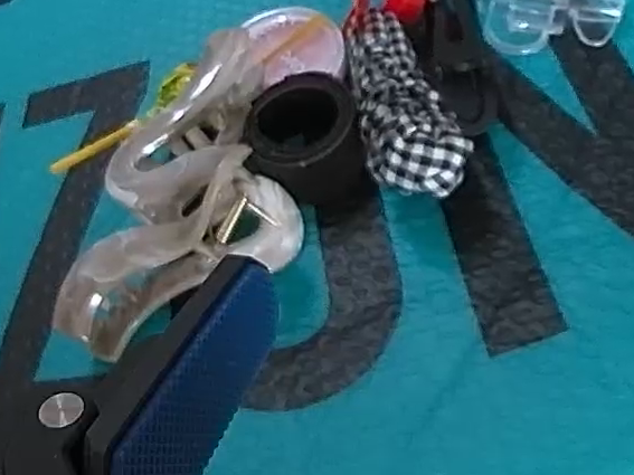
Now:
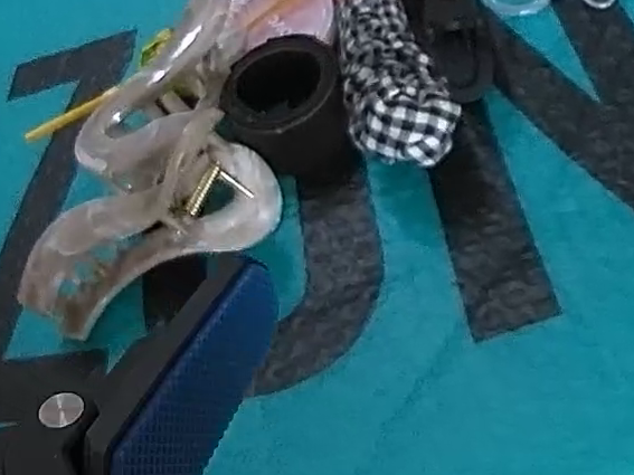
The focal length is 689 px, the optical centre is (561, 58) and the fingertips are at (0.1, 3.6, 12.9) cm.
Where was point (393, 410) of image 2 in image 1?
[416, 420]
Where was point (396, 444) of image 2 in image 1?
[419, 450]
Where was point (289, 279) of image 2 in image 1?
[311, 300]
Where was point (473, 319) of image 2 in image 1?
[487, 336]
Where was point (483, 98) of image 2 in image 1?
[488, 132]
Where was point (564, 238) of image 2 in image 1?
[567, 261]
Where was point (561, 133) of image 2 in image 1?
[562, 165]
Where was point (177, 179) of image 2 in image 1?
[211, 212]
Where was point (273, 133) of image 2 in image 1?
[296, 166]
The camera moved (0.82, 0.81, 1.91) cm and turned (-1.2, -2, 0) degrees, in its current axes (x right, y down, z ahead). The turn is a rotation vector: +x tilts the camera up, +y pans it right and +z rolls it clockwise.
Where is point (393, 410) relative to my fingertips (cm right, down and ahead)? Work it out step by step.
Same point in image 1: (416, 420)
Lens distortion: significant, but it mostly cancels in the depth
Corrected for the turn = (416, 420) rotated by (1.2, 2, 0) degrees = (442, 399)
Parallax in x = 442 - 393 = 49 px
Pixels from centre = 442 - 561 = -119 px
Depth = (focal length * move right - pixels from centre * move ahead) / parallax = (689 * 0.82 - (-119) * 1.91) / 49 = (564.98 - (-227.29)) / 49 = 792.27 / 49 = 16.2 cm
Right of the camera ~ -4.5 cm
Down from the camera ~ 9.4 cm
Offset = (right, down, depth) - fingertips = (-4.5, 9.4, 16.2) - (0.1, 3.6, 12.9) = (-4.6, 5.8, 3.3) cm
Between the fingers? no
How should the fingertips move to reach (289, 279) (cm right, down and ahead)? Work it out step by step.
Same point in image 1: (311, 300)
Lens distortion: significant, but it mostly cancels in the depth
Corrected for the turn = (311, 300) rotated by (1.2, 2, 0) degrees = (340, 281)
Parallax in x = 340 - 289 = 51 px
Pixels from centre = 340 - 561 = -221 px
Depth = (focal length * move right - pixels from centre * move ahead) / parallax = (689 * 0.82 - (-221) * 1.91) / 51 = (564.98 - (-422.11)) / 51 = 987.09 / 51 = 19.4 cm
Right of the camera ~ -8.4 cm
Down from the camera ~ 6.9 cm
Offset = (right, down, depth) - fingertips = (-8.4, 6.9, 19.4) - (0.1, 3.6, 12.9) = (-8.5, 3.3, 6.5) cm
Between the fingers? no
